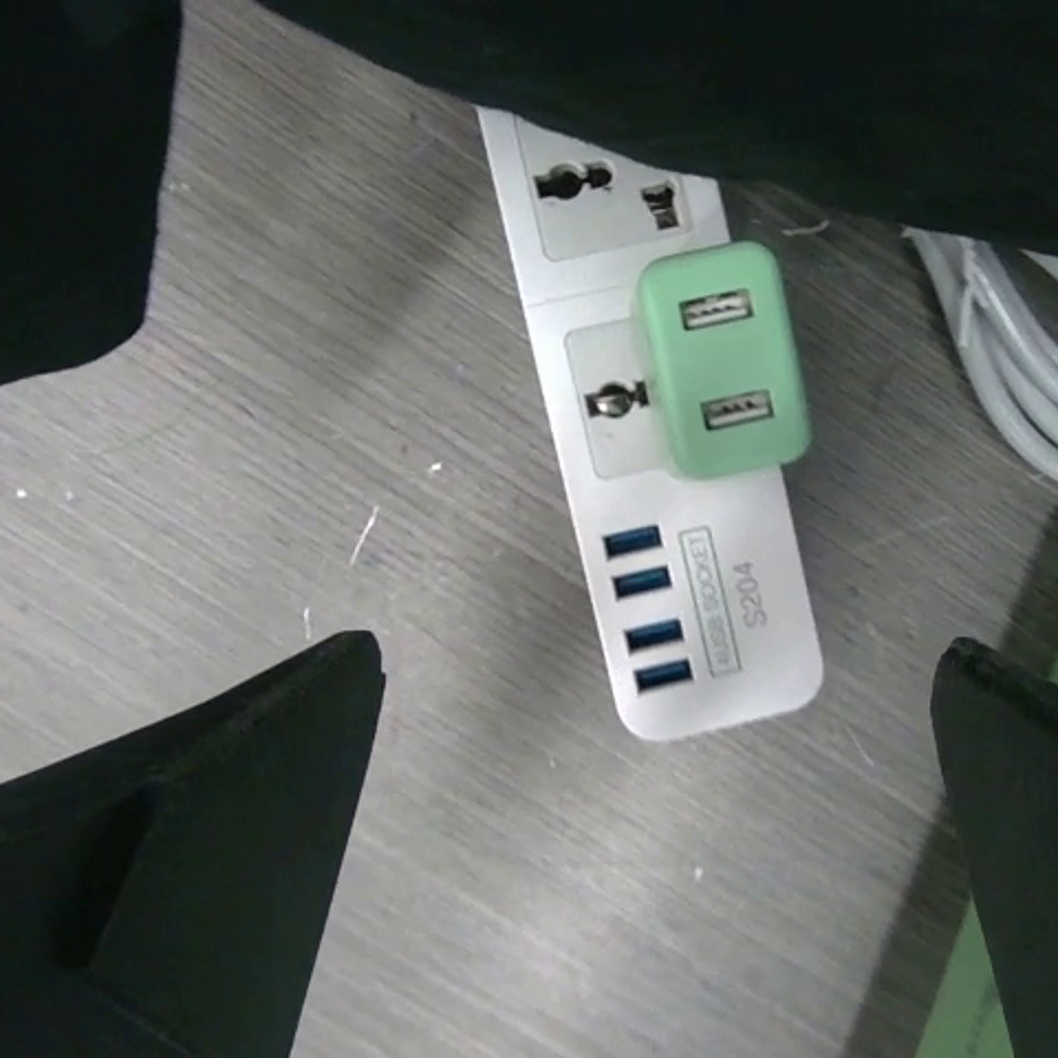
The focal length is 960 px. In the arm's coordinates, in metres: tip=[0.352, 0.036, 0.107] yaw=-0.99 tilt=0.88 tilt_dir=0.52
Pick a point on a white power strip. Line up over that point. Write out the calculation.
White power strip: at (688, 541)
Spot straight below the gripper: (630, 620)
Gap right in the picture ≈ 0.013 m
Gap up in the picture ≈ 0.019 m
Picture right, in the arm's axes = (cos(yaw), sin(yaw)) = (cos(-0.99), sin(-0.99)) = (0.549, -0.836)
Picture up, in the arm's axes = (-sin(yaw), cos(yaw)) = (0.836, 0.549)
Move = gap right × picture right + gap up × picture up = 0.013 × (0.549, -0.836) + 0.019 × (0.836, 0.549) = (0.023, 0.000) m
New position = tip + move = (0.352, 0.036) + (0.023, 0.000) = (0.375, 0.036) m
Distance to move = √(0.023² + 0.000²) = 0.023 m
Lined up before the move (within 0.02 m)? 0.023 ≥ 0.02, so no
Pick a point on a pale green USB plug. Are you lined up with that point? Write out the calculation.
Pale green USB plug: at (728, 397)
Spot straight below the gripper: (630, 620)
Gap right in the picture ≈ 0.016 m
Gap up in the picture ≈ 0.044 m
Picture right, in the arm's axes = (cos(yaw), sin(yaw)) = (cos(-0.99), sin(-0.99)) = (0.549, -0.836)
Picture up, in the arm's axes = (-sin(yaw), cos(yaw)) = (0.836, 0.549)
Move = gap right × picture right + gap up × picture up = 0.016 × (0.549, -0.836) + 0.044 × (0.836, 0.549) = (0.046, 0.011) m
New position = tip + move = (0.352, 0.036) + (0.046, 0.011) = (0.398, 0.047) m
Distance to move = √(0.046² + 0.011²) = 0.047 m
Lined up (within 0.02 m)? 0.047 ≥ 0.02, so no
